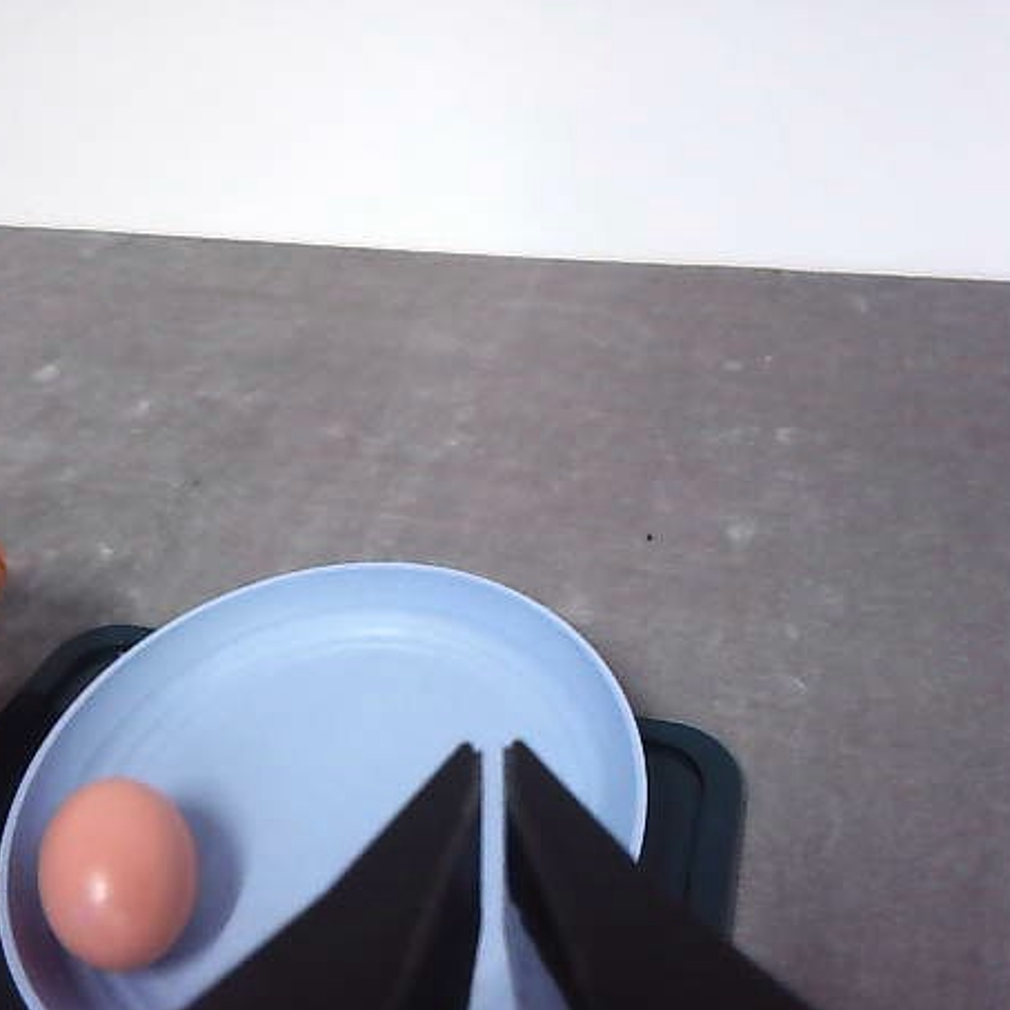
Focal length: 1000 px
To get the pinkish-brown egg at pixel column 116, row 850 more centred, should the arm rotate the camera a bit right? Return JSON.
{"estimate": "no"}
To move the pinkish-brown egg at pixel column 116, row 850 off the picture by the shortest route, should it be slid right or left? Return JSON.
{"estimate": "left"}
